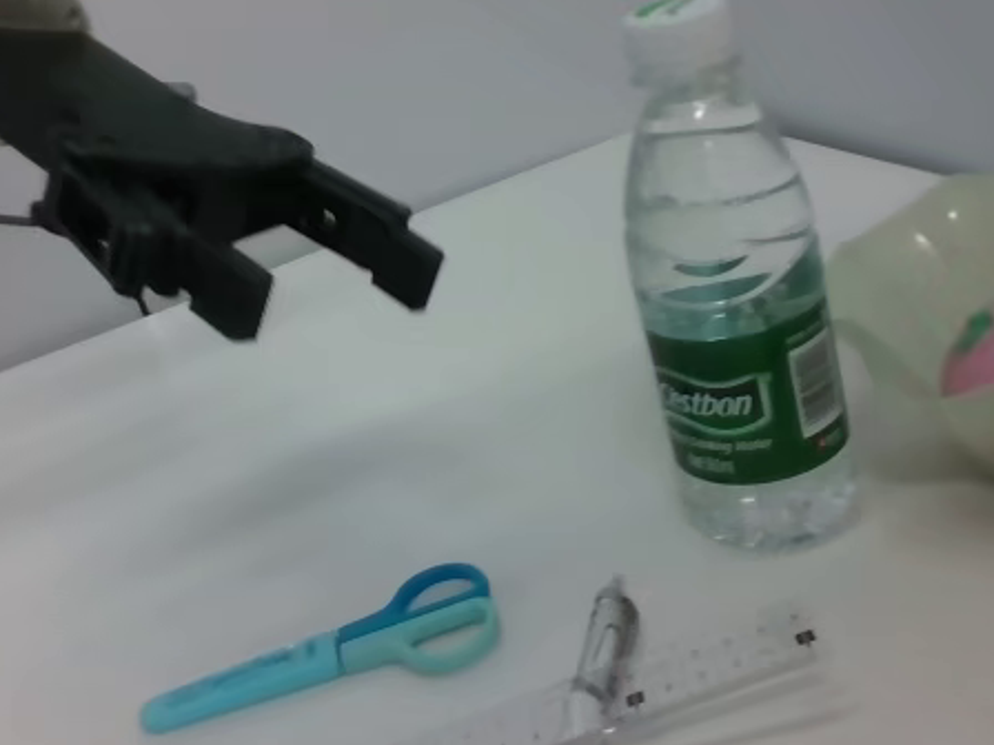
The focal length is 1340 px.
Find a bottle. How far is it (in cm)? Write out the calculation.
Position in the image: (724, 249)
Edge pixels: (636, 292), (818, 254)
Size in the image = √((818 − 636)² + (292 − 254)²) = 186 px
Actual size ≈ 5.7 cm
Depth = focal length × actual size ÷ size in the image = 1340 × 5.7 ÷ 186 = 41.1 cm
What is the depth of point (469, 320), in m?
0.696
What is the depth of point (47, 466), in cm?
66.2
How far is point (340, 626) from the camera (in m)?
0.473
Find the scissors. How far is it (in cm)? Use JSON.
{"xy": [384, 637], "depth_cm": 44.5}
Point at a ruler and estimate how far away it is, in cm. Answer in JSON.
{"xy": [526, 730], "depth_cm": 38.4}
